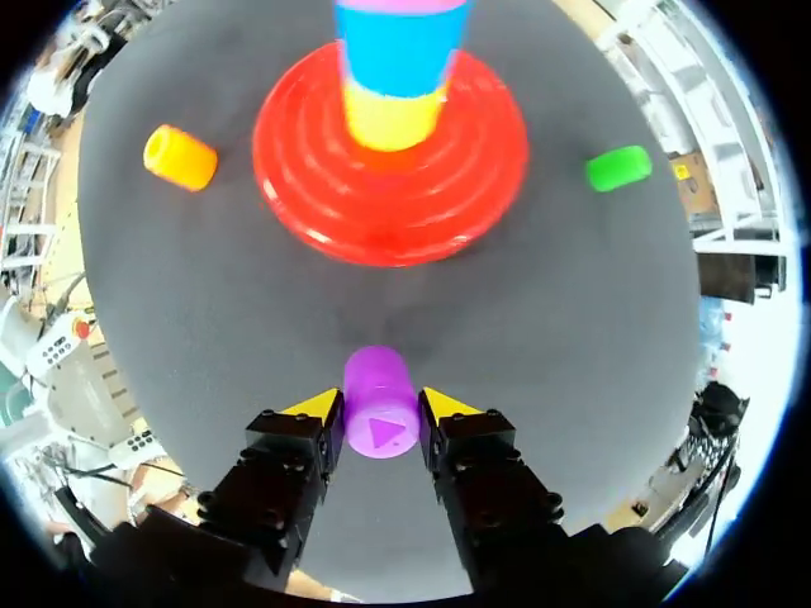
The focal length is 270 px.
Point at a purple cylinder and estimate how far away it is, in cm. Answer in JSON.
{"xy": [376, 383], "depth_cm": 10.8}
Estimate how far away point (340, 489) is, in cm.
18.5
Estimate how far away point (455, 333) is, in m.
0.172
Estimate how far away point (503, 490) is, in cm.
5.4
